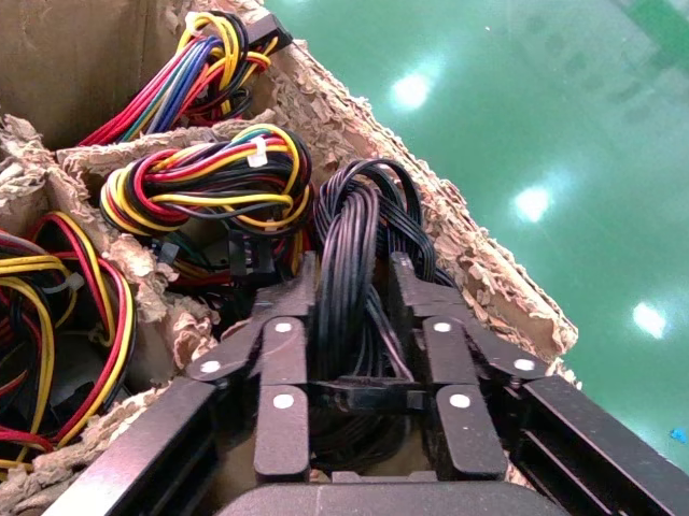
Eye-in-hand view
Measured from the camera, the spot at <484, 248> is 191 mm away.
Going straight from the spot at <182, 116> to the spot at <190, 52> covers 25 mm.
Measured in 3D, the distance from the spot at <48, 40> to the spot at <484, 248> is 200 mm.
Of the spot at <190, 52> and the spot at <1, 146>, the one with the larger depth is the spot at <190, 52>.
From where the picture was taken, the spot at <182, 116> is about 189 mm away.
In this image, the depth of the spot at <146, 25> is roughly 218 mm.
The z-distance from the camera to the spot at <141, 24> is 217 mm.
